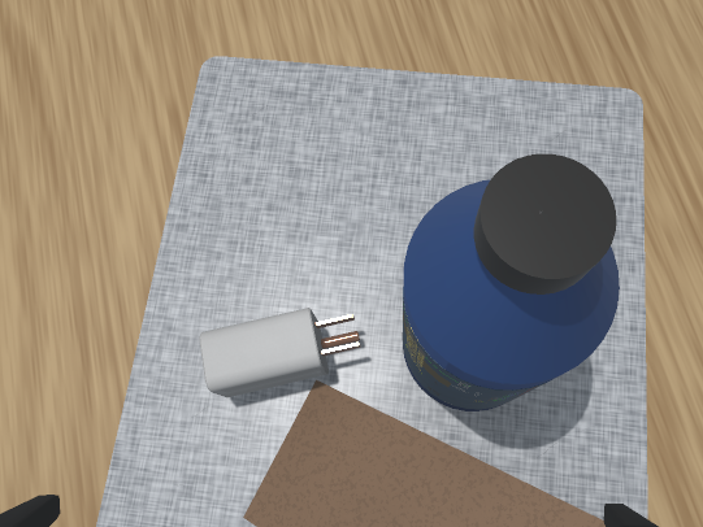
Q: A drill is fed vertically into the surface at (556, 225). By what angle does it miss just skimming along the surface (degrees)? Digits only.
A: 90
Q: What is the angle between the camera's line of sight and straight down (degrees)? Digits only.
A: 18
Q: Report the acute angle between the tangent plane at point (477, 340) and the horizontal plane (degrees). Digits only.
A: 59
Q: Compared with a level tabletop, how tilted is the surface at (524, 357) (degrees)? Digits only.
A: 59
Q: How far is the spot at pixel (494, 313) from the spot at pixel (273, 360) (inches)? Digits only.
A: 4.9
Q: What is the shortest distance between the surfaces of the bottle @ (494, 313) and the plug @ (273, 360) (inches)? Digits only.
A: 0.7
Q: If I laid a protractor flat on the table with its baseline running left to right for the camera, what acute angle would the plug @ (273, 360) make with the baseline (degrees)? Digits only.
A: 12
